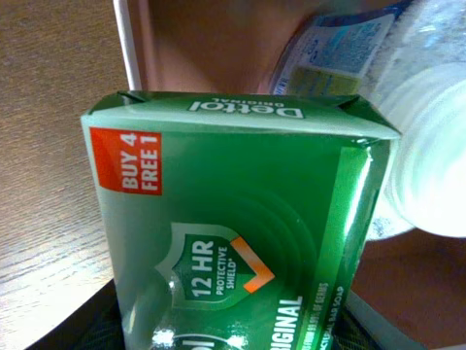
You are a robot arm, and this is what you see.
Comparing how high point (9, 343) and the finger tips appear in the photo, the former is lower.
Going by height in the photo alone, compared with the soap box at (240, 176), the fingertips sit lower.
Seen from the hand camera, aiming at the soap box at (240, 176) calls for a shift up.
